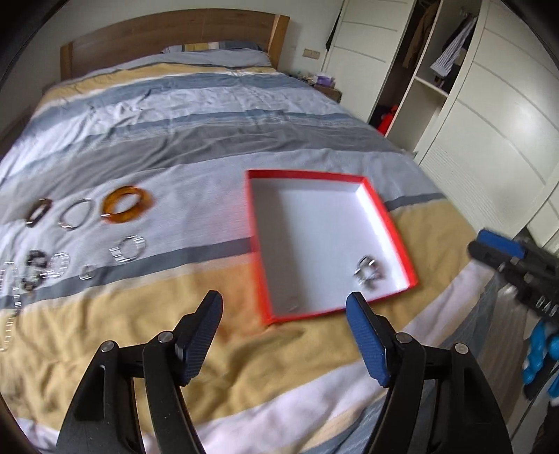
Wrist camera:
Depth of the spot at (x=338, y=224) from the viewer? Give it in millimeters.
325

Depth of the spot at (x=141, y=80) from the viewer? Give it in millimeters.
692

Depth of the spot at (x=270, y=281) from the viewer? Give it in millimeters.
247

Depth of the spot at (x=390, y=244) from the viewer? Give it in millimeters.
300

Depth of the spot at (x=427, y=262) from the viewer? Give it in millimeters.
314

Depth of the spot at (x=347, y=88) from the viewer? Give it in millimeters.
1438

